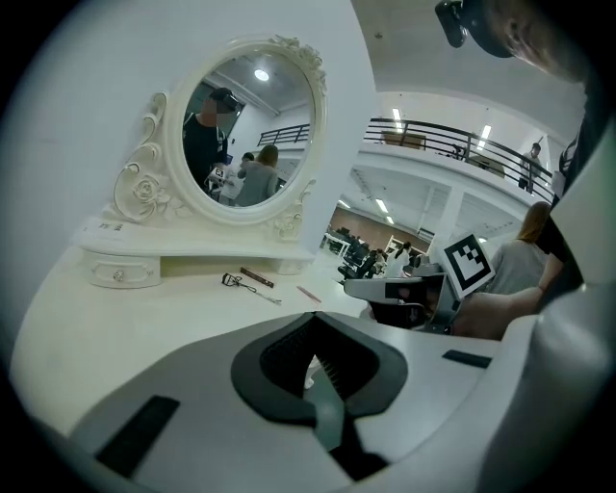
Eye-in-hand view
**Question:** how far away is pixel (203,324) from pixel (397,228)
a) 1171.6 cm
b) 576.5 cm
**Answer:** b

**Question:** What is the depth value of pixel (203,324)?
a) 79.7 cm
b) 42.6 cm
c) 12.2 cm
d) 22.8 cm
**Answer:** d

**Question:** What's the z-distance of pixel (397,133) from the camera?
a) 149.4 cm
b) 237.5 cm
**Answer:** b

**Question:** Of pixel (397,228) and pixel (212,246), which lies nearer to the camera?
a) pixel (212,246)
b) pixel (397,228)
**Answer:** a

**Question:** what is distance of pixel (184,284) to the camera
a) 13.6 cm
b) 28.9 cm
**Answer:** b

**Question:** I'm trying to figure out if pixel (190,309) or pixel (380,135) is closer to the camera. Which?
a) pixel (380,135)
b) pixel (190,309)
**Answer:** b

